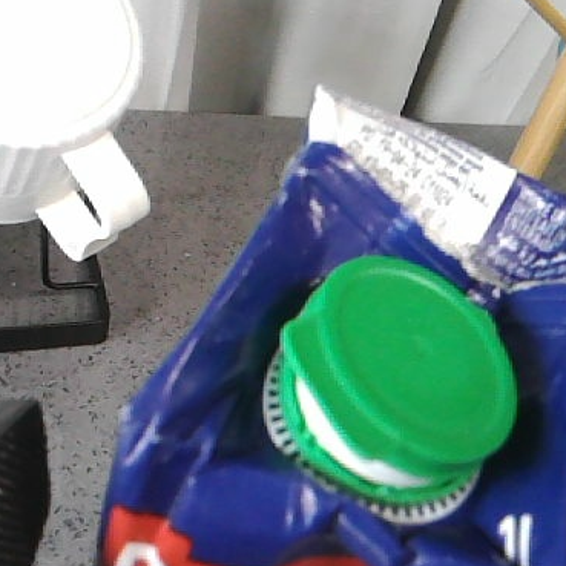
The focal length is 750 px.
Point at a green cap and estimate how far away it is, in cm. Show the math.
Position in the image: (404, 367)
Edges: (304, 306), (482, 461)
Span in pixels = √((482 − 304)² + (461 − 306)²) = 236 px
True span ≈ 2.8 cm
Depth = focal length × true span ÷ span in pixels = 750 × 2.8 ÷ 236 = 8.9 cm
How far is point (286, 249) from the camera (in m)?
0.105
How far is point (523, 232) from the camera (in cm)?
12.1
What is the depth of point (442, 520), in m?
0.094
